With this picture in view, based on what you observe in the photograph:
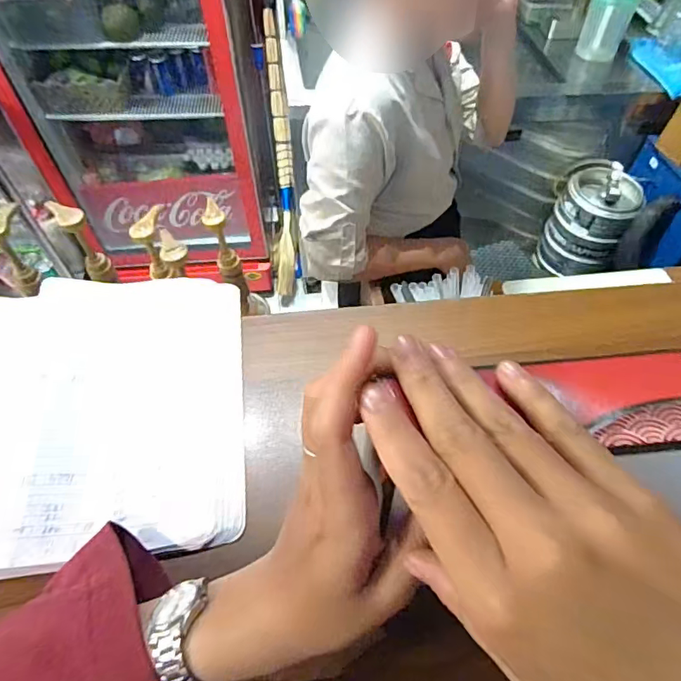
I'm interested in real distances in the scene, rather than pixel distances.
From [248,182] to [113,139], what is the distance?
0.457m

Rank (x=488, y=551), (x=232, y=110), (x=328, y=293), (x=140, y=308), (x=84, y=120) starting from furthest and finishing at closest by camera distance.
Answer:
(x=84, y=120), (x=232, y=110), (x=328, y=293), (x=140, y=308), (x=488, y=551)

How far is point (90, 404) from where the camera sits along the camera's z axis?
39.4 centimetres

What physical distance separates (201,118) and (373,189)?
1.153 m

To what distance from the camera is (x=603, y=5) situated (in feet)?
4.422

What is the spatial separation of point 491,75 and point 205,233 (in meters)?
1.254

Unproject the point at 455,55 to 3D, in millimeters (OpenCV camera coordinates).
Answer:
(194, -478, 797)

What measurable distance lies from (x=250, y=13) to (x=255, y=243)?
74.0 cm

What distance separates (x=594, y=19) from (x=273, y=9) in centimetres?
98.2

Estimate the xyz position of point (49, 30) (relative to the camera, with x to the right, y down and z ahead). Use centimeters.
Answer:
(-75.5, -80.9, 130.1)

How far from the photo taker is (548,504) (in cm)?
13.8

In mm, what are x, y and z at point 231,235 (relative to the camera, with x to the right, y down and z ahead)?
(-390, -379, 1761)

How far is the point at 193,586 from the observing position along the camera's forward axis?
0.237m

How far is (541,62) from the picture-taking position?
1590mm

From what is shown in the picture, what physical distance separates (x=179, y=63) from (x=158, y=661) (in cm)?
164.1

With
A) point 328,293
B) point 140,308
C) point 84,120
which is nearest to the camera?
point 140,308

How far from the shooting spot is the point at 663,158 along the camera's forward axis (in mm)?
1447

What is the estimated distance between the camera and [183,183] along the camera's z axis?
1662 mm

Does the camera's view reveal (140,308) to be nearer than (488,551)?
No

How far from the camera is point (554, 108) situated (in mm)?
1600

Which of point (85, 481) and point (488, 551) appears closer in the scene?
point (488, 551)

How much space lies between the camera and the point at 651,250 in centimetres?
150.9

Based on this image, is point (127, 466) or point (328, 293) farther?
point (328, 293)
